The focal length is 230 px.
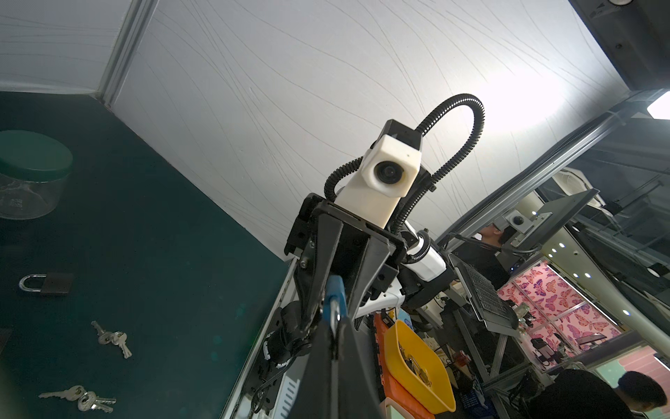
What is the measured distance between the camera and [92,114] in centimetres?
60.8

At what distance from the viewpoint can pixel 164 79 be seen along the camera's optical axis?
2.213ft

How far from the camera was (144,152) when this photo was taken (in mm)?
647

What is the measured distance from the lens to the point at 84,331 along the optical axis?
345mm

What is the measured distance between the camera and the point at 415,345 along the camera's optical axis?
768mm

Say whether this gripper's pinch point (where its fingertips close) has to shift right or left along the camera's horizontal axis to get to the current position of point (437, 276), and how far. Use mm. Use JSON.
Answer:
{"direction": "right", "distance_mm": 211}

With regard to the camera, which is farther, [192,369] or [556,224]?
[556,224]

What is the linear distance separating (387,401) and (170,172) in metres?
0.830

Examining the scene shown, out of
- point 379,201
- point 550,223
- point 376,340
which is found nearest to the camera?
point 379,201

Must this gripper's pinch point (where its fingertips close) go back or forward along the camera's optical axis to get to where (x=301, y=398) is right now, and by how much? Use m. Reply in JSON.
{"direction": "back", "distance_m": 0.032}

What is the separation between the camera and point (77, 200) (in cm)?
45.3

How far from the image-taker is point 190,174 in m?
0.757

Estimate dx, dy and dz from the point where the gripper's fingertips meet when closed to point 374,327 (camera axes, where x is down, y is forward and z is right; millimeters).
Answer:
(360, 723, 153)

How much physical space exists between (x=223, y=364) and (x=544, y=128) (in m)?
0.891

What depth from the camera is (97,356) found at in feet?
1.110

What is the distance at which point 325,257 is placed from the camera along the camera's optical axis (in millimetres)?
168

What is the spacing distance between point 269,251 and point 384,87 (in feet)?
1.822

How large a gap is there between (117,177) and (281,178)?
1.273ft

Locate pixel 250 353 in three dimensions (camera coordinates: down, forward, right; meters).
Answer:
(0.303, 0.499, -0.171)

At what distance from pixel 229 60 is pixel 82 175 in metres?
0.419

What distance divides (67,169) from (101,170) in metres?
0.183

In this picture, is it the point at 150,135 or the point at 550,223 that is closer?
the point at 550,223

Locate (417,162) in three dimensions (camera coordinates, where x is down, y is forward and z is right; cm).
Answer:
(-2.3, 15.4, 5.7)

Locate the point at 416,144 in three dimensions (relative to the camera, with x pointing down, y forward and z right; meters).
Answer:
(-0.038, 0.166, 0.061)

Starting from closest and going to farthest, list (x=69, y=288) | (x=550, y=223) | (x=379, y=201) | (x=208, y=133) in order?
(x=379, y=201) → (x=69, y=288) → (x=550, y=223) → (x=208, y=133)

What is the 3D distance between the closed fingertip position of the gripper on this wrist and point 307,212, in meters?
0.124

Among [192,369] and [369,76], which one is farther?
[369,76]
